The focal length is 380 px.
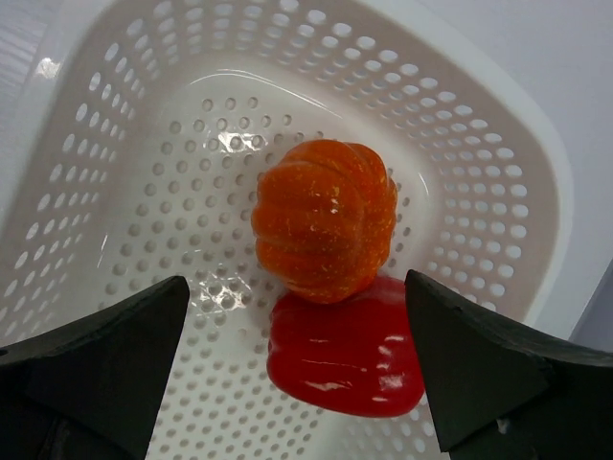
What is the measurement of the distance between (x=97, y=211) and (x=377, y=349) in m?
0.156

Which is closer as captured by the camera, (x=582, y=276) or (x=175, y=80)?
(x=175, y=80)

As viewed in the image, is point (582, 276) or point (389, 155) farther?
point (582, 276)

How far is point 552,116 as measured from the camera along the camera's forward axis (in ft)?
0.907

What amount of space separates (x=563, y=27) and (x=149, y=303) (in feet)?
1.030

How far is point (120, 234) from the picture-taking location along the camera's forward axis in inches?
7.85

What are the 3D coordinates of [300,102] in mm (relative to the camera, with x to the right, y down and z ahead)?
(-5, -73, 211)

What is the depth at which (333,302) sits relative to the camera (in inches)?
7.44

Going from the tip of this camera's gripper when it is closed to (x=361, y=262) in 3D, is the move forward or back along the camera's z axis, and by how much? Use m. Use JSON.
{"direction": "forward", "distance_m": 0.027}

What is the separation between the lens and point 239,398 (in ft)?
0.813

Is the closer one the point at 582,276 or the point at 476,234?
the point at 476,234

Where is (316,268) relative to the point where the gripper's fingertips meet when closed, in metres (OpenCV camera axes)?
(0.009, -0.003, 0.020)

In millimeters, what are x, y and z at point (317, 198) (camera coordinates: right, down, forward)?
(4, -14, 160)

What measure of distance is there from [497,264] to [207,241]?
166 mm

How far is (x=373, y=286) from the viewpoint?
0.679 ft

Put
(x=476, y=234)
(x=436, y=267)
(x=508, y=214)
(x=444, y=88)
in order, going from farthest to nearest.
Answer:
(x=436, y=267) > (x=476, y=234) > (x=508, y=214) > (x=444, y=88)

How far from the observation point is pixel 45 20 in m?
0.168

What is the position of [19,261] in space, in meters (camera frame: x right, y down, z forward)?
(-0.102, 0.010, 0.133)

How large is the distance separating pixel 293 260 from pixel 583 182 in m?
0.272

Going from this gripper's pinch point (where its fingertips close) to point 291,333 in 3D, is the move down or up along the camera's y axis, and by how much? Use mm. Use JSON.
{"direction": "down", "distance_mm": 33}

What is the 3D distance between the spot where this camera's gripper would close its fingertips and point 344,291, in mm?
39

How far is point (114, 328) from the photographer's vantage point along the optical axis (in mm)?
93

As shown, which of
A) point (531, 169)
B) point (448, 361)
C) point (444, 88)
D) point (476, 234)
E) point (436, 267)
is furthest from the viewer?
point (436, 267)

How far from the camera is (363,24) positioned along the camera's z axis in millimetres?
141

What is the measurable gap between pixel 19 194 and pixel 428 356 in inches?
5.35

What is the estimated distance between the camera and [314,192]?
16.0 centimetres
